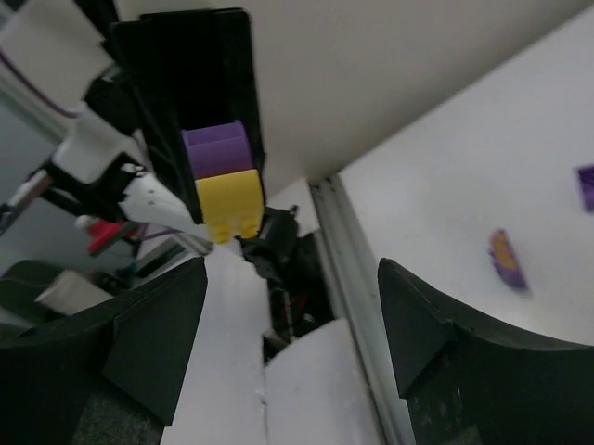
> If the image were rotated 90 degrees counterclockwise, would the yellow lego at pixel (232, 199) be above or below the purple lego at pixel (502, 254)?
below
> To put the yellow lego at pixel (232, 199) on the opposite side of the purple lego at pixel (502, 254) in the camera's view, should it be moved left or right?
right
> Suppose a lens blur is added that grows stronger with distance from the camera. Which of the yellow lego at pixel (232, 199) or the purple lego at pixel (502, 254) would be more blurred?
the purple lego
